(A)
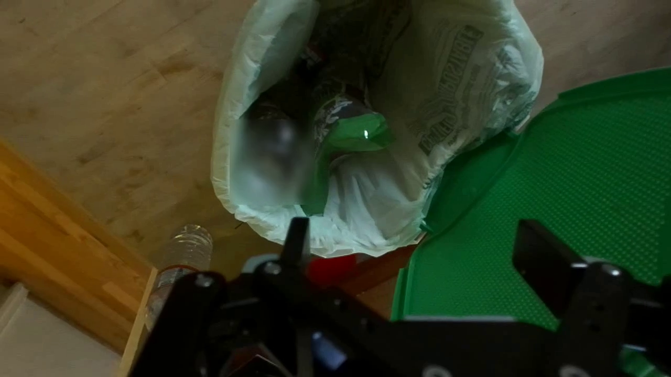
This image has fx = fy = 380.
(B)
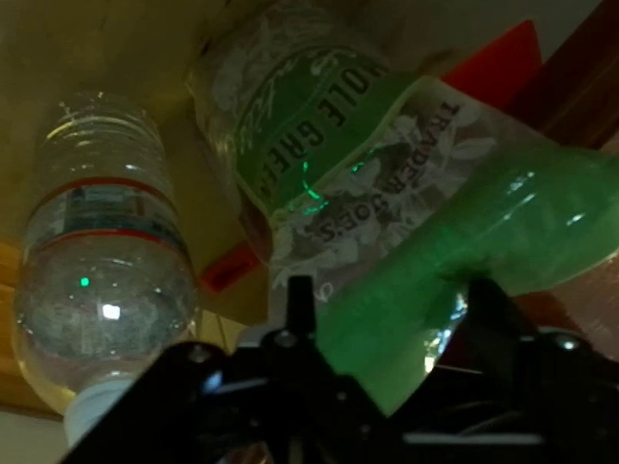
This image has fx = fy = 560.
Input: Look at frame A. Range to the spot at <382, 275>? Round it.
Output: 50 cm.
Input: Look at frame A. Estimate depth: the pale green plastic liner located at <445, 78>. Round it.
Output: 33 cm.
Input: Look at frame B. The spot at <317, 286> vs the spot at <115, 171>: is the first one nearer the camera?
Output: Yes.
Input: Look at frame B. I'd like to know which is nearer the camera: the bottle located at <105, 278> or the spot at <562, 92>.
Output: The bottle located at <105, 278>.
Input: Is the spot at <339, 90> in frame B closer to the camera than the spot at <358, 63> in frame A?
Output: Yes.
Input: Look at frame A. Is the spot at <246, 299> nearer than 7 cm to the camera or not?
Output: No.
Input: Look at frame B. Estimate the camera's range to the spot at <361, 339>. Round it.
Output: 15 cm.
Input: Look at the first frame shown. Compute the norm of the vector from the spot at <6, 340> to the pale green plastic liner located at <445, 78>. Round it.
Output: 189 cm.
